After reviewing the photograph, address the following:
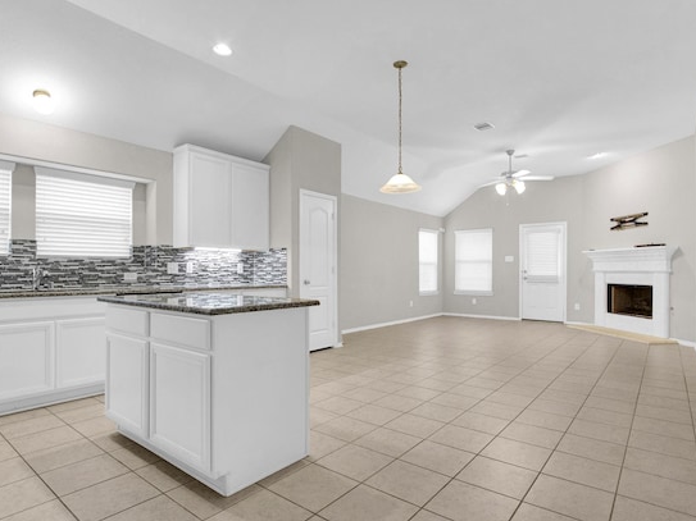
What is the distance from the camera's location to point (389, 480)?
90.0 inches

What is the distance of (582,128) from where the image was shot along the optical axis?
19.2 ft

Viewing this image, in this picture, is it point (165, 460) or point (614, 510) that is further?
point (165, 460)

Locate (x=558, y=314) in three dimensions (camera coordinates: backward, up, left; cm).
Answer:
(-870, -112, -438)

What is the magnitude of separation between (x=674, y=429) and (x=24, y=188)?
19.5ft

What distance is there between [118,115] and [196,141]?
95cm

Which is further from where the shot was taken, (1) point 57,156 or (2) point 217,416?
(1) point 57,156

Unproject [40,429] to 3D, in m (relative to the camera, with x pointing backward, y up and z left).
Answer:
(-3.01, -1.25, 2.27)

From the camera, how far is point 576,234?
27.7ft

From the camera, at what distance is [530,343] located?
21.1 feet

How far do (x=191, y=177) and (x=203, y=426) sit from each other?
11.4ft

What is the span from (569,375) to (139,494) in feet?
14.1

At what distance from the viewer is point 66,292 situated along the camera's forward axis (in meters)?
3.56

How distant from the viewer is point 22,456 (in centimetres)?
257

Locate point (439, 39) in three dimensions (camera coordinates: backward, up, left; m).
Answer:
(-3.63, 1.94, -0.79)

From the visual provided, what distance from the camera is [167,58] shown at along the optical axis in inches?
154

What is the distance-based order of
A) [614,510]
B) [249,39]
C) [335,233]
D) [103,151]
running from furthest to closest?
[335,233] > [103,151] > [249,39] > [614,510]

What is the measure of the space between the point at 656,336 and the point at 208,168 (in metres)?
7.36

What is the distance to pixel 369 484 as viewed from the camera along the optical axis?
224 centimetres

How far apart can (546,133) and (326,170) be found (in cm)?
323

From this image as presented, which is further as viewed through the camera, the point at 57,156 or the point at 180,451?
the point at 57,156

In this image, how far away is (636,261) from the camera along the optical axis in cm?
711

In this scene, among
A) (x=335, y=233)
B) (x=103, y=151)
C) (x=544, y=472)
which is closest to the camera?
(x=544, y=472)
